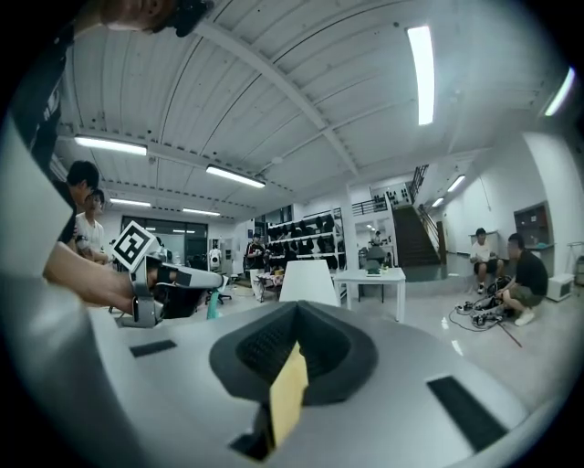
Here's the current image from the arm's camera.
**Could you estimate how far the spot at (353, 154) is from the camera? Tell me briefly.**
The camera is 2.53 m from the spot at (353, 154).

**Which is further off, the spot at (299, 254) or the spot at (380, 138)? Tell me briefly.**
I'd go with the spot at (299, 254).

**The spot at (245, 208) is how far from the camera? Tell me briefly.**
Roughly 4.90 m.

